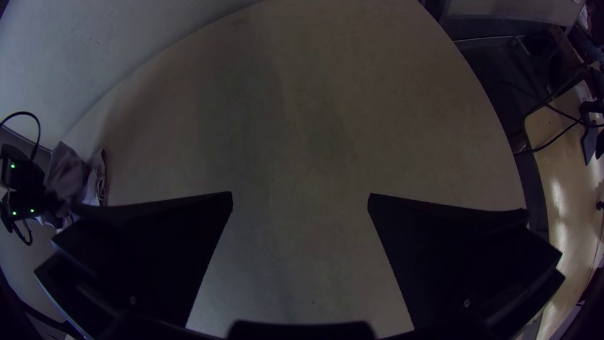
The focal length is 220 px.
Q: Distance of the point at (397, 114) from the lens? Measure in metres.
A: 0.224
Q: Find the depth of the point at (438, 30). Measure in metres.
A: 0.247
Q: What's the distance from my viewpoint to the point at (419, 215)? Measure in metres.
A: 0.064
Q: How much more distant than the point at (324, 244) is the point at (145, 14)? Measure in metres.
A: 0.082
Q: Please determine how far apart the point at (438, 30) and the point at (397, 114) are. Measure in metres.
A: 0.174
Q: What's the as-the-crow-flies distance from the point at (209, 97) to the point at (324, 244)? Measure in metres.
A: 0.243
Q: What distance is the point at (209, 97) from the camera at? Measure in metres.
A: 0.284
